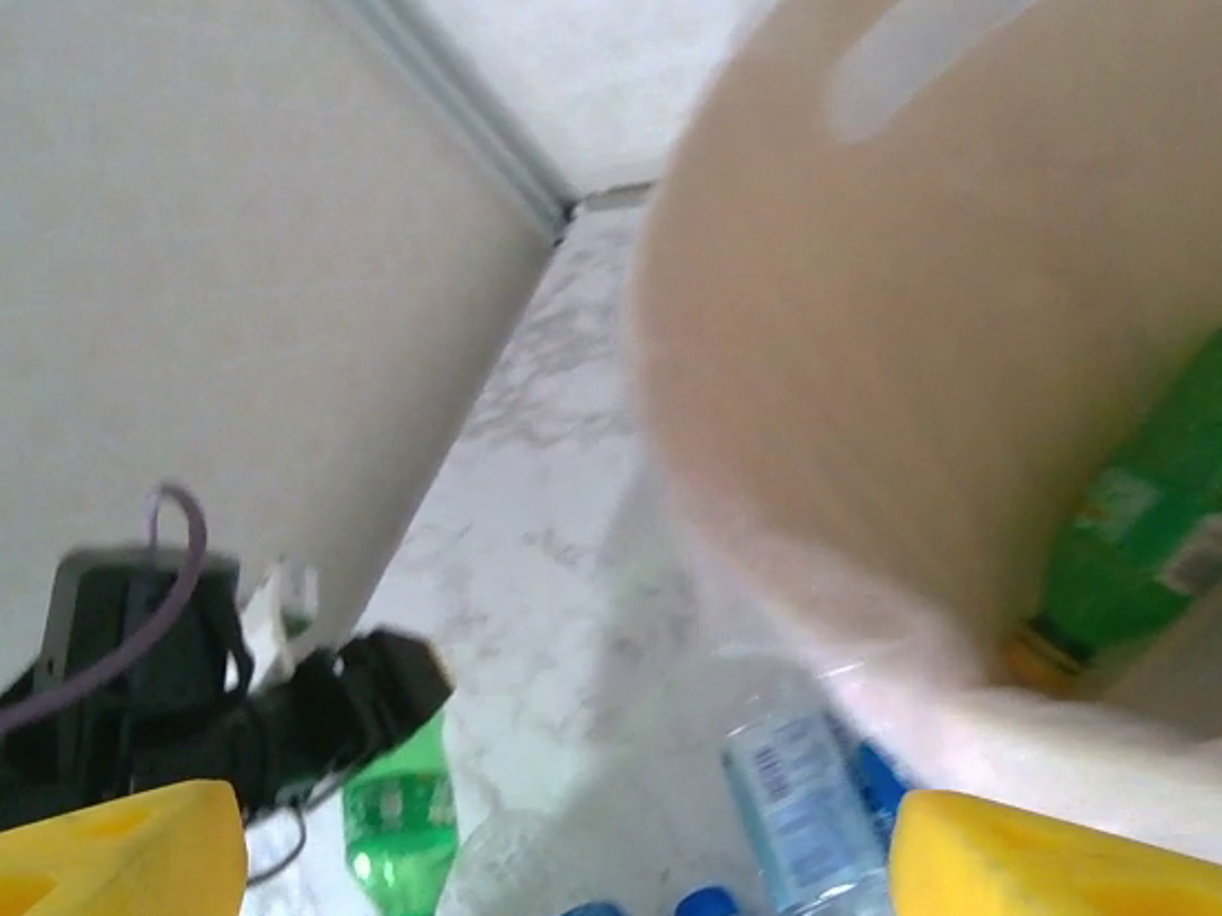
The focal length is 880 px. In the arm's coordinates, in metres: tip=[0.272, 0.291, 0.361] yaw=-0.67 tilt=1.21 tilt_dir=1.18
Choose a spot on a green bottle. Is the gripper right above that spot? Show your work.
Green bottle: at (1152, 511)
Spot straight below the gripper: below the picture
Offset right in the picture ≈ 0.083 m
Offset up in the picture ≈ 0.173 m
Picture right, in the arm's axes = (cos(yaw), sin(yaw)) = (cos(-0.67), sin(-0.67)) = (0.784, -0.621)
Picture up, in the arm's axes = (-sin(yaw), cos(yaw)) = (0.621, 0.784)
Move = offset right × picture right + offset up × picture up = 0.083 × (0.784, -0.621) + 0.173 × (0.621, 0.784) = (0.173, 0.084) m
New position = tip + move = (0.272, 0.291) + (0.173, 0.084) = (0.445, 0.375) m
Length of the move = √(0.173² + 0.084²) = 0.192 m
Lined up (within 0.02 m)? 0.192 ≥ 0.02, so no
